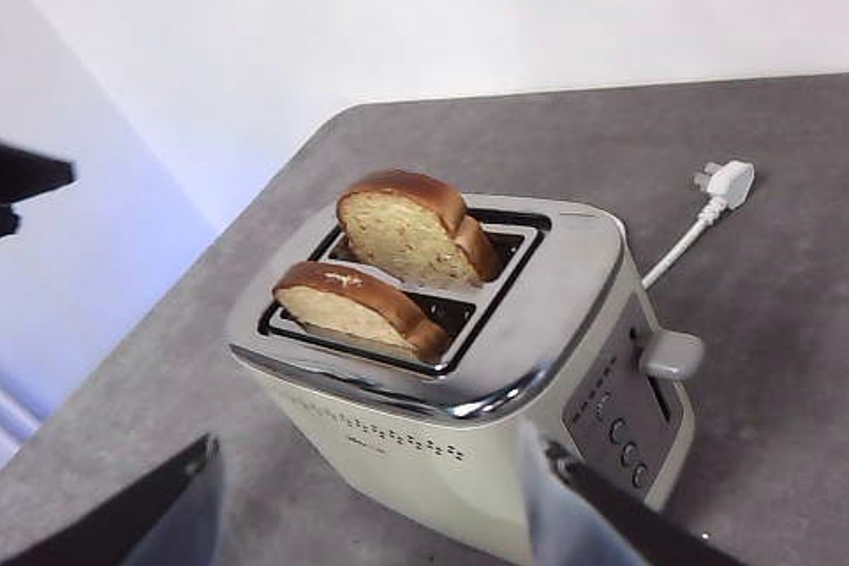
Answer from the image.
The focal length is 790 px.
[request] Must the jaws be moved left so they line up with the bread seen at (340, 298)?
[reply] yes
[request] What about the toaster seen at (561, 348), within 60 centimeters of the jaw tips?
[reply] yes
[request] How far forward until the jaws are level with the bread seen at (340, 298)? Report lengths in centimetres.
[reply] 27.0 centimeters
